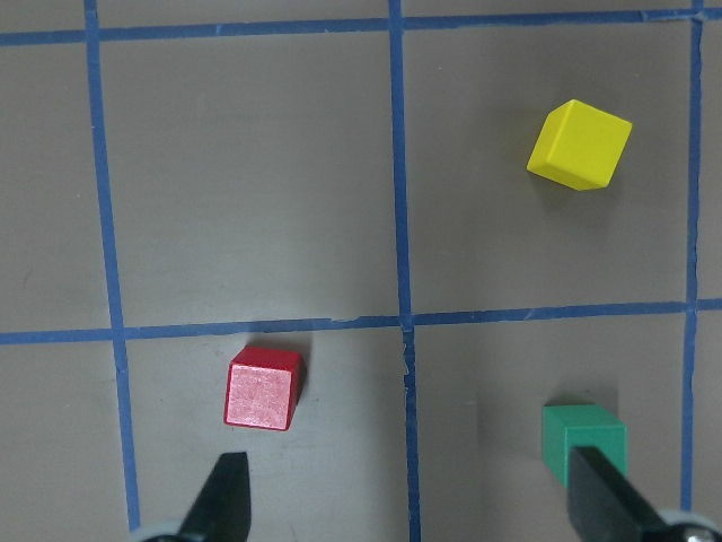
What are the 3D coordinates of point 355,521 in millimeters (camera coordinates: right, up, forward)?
(-7, -214, 451)

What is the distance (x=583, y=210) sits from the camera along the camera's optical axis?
0.430m

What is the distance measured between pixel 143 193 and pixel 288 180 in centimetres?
11.6

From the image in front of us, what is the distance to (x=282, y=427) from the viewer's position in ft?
1.273

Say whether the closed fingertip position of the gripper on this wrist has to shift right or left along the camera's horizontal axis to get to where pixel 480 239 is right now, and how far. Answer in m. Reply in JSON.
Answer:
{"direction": "right", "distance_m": 0.083}

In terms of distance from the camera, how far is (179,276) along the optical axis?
1.402 feet

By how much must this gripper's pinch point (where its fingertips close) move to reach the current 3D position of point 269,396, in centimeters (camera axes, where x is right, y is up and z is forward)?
(-8.3, -3.4, 22.6)

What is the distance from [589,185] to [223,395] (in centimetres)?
33.5

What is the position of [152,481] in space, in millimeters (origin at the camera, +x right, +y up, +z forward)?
(-179, -177, 443)

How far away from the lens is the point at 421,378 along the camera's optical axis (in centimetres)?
44.0

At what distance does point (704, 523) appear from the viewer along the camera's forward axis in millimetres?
459

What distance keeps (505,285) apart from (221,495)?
0.350 m

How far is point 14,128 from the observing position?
413 mm

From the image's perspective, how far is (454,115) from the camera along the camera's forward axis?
42.1cm

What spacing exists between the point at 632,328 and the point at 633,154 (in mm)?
144

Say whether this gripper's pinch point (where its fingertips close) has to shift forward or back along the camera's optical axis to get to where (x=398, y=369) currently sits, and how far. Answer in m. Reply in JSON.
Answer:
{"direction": "forward", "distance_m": 0.279}

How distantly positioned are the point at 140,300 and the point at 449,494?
1.007 ft

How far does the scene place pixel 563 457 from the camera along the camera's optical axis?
1.316 feet

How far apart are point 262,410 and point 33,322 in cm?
20.9

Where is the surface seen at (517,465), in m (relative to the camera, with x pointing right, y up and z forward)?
(0.132, -0.165, 0.449)

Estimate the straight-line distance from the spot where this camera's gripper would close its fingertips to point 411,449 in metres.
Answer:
0.302

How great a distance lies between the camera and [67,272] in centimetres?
42.4

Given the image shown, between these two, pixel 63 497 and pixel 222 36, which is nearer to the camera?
pixel 222 36
